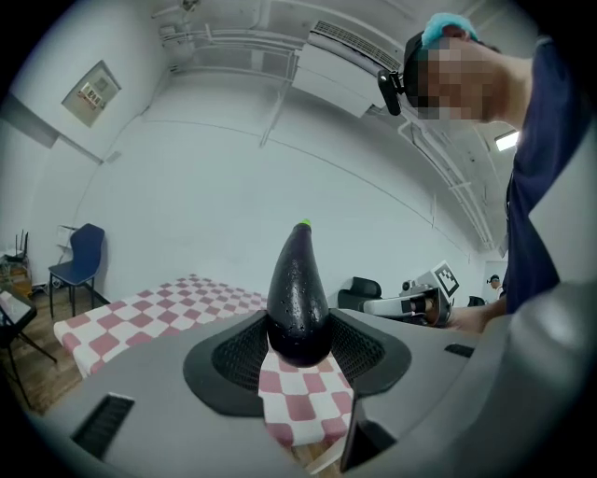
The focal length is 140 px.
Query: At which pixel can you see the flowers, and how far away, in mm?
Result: no flowers visible
Query: Find an eggplant. Give the pixel, then the depth in mm.
Result: (298, 298), 96 mm
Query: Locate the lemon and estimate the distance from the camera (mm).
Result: not in this picture
